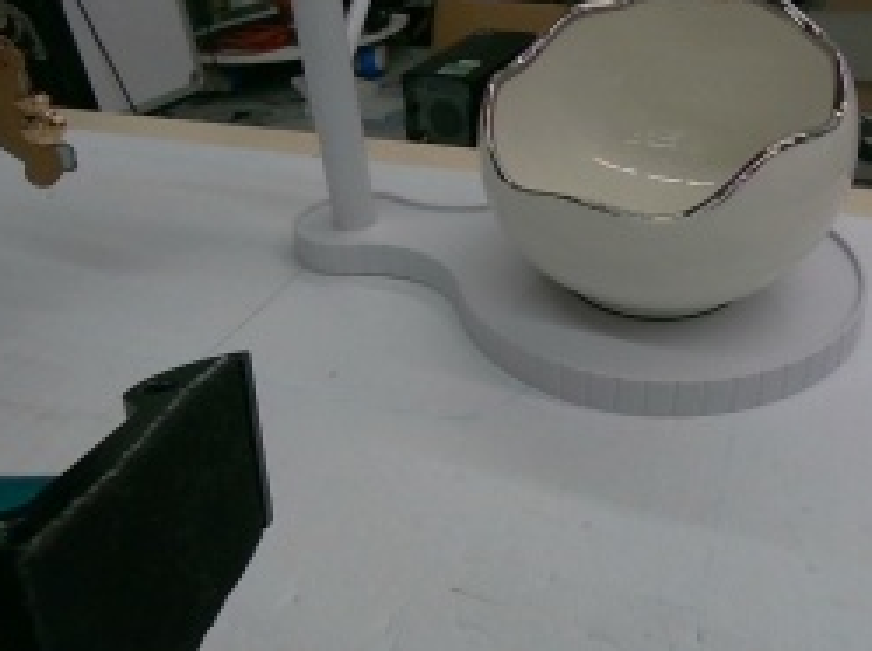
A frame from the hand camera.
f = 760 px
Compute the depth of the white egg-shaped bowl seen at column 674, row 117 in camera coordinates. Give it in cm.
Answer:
31 cm
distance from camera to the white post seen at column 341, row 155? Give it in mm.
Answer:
336 mm
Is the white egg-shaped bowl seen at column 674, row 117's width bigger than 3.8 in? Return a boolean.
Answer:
true
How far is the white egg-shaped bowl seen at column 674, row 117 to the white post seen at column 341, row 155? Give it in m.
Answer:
0.14 m
